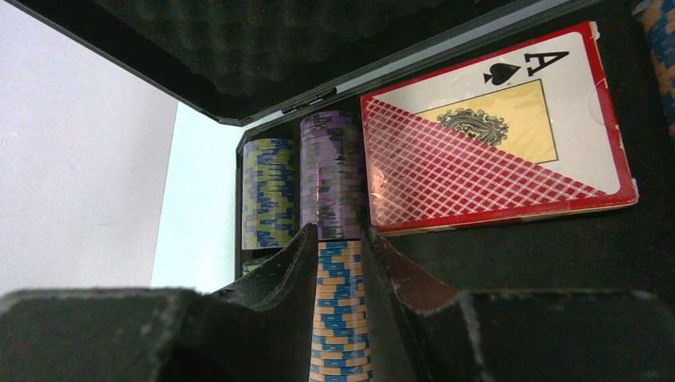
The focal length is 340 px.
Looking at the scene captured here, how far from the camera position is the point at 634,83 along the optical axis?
11.3cm

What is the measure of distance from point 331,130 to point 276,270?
0.330 ft

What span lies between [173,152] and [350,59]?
12.37 inches

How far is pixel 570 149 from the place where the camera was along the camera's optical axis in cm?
11.4

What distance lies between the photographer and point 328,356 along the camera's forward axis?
15.6 centimetres

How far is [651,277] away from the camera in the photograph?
0.104 metres

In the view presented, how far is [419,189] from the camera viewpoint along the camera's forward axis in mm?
141

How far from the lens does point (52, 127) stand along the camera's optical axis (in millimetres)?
378

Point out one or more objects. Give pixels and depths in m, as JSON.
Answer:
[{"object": "red card deck", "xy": [493, 135], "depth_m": 0.129}, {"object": "purple chips", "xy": [333, 175], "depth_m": 0.171}]

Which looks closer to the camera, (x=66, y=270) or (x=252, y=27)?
(x=252, y=27)

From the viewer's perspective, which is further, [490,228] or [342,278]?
[342,278]

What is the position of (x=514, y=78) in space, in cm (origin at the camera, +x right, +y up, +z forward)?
(6.5, 4.3, 12.7)

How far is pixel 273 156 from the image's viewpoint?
8.13 inches

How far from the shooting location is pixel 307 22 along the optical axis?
17.6 cm

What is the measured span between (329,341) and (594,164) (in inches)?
4.96

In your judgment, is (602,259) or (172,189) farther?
(172,189)

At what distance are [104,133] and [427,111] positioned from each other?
427 millimetres

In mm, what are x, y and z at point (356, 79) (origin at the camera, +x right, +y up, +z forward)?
(9, 62, 190)
